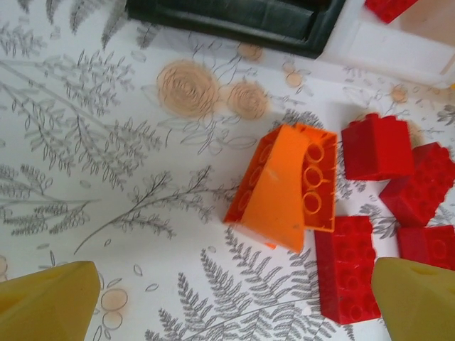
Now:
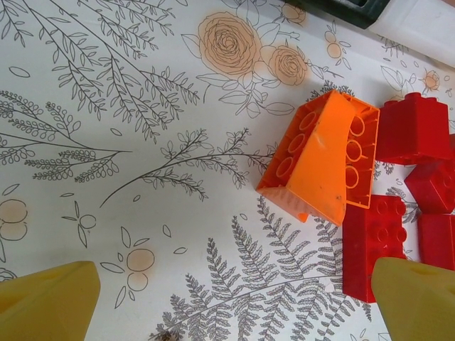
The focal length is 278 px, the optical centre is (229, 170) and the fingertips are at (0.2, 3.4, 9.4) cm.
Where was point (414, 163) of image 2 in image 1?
[387, 178]
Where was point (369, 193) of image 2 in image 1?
[332, 217]
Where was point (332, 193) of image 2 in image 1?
[288, 223]
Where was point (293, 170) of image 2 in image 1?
[247, 205]
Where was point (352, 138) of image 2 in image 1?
[311, 165]
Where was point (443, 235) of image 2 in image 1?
[420, 248]
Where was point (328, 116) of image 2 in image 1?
[279, 151]
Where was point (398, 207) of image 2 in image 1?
[365, 227]
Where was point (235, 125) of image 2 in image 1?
[198, 164]
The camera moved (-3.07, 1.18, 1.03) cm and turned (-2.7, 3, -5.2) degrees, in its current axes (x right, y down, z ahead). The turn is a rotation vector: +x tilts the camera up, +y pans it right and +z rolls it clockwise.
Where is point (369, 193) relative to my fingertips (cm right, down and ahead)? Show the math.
Match in image 1: (332, 217)
Lens distortion: small
With the camera's turn undone = (332, 217) rotated by (2.7, -3, 5.2) degrees = (311, 211)
Parallax in x = 311 - 369 = -58 px
Pixels from centre = 311 - 229 = 82 px
Depth = (focal length × move right - pixels from centre × move ahead) / parallax = (278 × (-3.07) - 82 × 1.03) / (-58) = (-853.46 - 84.46) / (-58) = -937.92 / (-58) = 16.2 cm
Right of the camera = (x - centre x) × depth / focal length = (369 - 229) × 16.2 / 278 = 8.2 cm
Down from the camera = (y - centre y) × depth / focal length = (193 - 170) × 16.2 / 278 = 1.3 cm
From the fingertips = (right, down, depth) - fingertips = (8.2, 1.3, 16.2) - (0.2, 3.4, 9.4) = (8.0, -2.1, 6.8) cm
Would closing now pinch that exact spot? no
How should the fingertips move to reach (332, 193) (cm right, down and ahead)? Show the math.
Match in image 1: (288, 223)
Lens distortion: small
With the camera's turn undone = (288, 223) rotated by (2.7, -3, 5.2) degrees = (268, 213)
Parallax in x = 268 - 332 = -64 px
Pixels from centre = 268 - 229 = 39 px
Depth = (focal length × move right - pixels from centre × move ahead) / parallax = (278 × (-3.07) - 39 × 1.03) / (-64) = (-853.46 - 40.17) / (-64) = -893.63 / (-64) = 14.0 cm
Right of the camera = (x - centre x) × depth / focal length = (332 - 229) × 14.0 / 278 = 5.2 cm
Down from the camera = (y - centre y) × depth / focal length = (193 - 170) × 14.0 / 278 = 1.2 cm
From the fingertips = (right, down, depth) - fingertips = (5.2, 1.2, 14.0) - (0.2, 3.4, 9.4) = (5.0, -2.2, 4.6) cm
Would closing now pinch that exact spot? no
